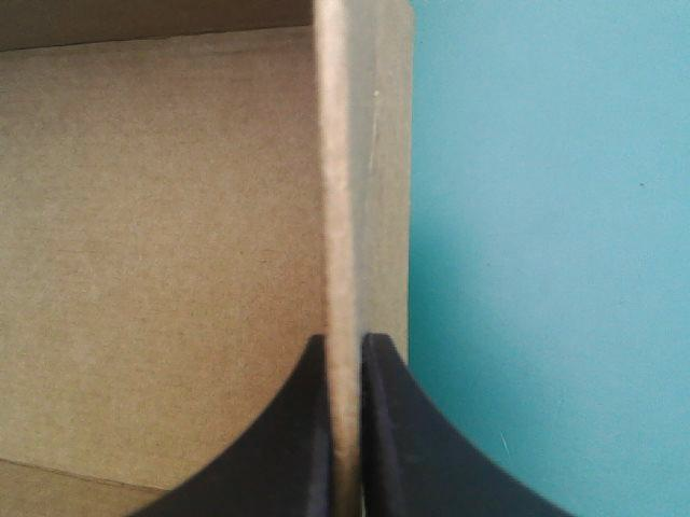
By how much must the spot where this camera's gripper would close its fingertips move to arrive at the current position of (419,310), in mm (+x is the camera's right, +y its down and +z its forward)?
(42, 12, 182)

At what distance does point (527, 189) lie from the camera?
0.300m

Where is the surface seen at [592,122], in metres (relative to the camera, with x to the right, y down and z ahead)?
(0.140, -0.063, 0.303)

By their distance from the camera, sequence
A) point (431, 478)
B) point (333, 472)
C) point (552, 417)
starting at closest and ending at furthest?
point (431, 478) → point (333, 472) → point (552, 417)

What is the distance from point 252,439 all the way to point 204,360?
112 millimetres

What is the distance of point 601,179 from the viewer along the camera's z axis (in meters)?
0.294

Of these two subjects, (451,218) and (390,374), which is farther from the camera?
(451,218)

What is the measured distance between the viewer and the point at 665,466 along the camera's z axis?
25.3cm

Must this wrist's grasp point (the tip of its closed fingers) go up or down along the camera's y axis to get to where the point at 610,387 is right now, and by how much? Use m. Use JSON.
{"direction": "down", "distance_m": 0.045}

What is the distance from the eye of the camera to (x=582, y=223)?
0.291 m

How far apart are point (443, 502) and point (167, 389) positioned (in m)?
0.146

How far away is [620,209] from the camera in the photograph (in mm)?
288

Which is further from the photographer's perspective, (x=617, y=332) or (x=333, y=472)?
(x=617, y=332)

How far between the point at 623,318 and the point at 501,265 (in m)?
0.065

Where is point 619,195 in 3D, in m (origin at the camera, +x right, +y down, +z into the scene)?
(0.149, -0.021, 0.290)

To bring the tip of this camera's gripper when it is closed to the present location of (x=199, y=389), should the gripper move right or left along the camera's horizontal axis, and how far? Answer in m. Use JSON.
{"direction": "left", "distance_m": 0.051}

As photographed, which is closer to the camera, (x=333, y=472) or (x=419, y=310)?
(x=333, y=472)

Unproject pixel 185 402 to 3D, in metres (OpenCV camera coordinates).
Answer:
(-0.055, 0.059, 0.186)

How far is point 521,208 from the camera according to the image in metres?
0.298

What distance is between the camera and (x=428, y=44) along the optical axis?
0.333 m

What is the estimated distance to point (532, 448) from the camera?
27.3 cm

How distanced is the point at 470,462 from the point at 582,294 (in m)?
0.236

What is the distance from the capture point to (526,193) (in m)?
0.300

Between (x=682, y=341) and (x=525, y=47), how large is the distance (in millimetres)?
184

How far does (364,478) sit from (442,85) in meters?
0.269

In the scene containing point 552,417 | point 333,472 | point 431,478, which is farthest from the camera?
point 552,417

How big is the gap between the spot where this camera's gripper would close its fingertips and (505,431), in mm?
191
